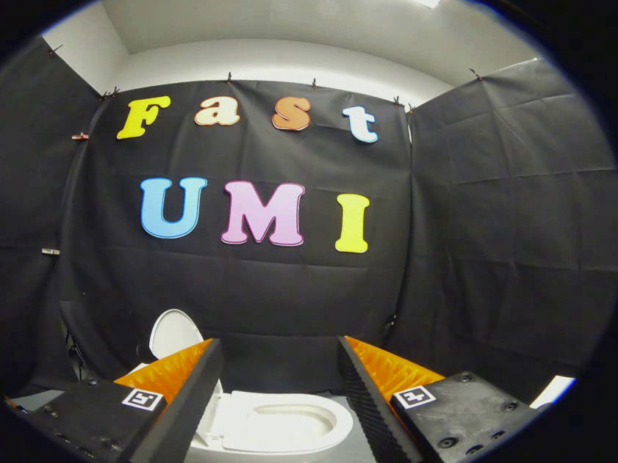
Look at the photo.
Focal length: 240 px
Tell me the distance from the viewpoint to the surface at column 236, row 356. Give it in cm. About 89.1 centimetres from the camera.
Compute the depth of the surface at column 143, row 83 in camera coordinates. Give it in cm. Somewhere near 97.8 centimetres.
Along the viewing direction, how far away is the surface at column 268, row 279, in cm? 97.4 centimetres from the camera.
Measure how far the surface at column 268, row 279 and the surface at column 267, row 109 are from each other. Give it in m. 0.979 metres or so.
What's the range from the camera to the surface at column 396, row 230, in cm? 116.8 centimetres, roughly.
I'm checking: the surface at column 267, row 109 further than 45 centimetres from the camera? Yes
